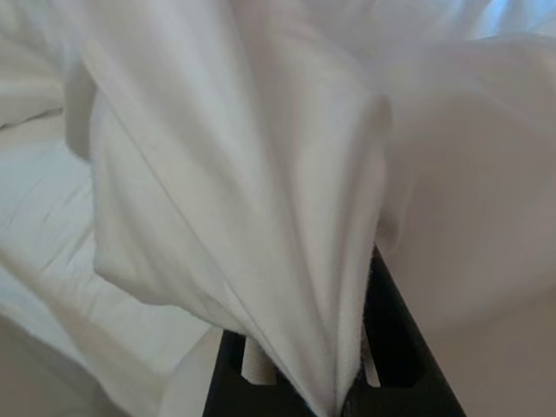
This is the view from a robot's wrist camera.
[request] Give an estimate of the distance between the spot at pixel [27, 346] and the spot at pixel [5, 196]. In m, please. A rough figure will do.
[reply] 0.67 meters
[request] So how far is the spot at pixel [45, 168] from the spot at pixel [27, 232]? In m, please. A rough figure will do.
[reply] 0.08 meters
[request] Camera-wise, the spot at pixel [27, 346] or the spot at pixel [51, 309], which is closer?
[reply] the spot at pixel [51, 309]
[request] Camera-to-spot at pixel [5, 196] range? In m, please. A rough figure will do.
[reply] 0.64 meters
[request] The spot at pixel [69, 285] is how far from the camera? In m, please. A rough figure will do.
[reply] 0.57 meters
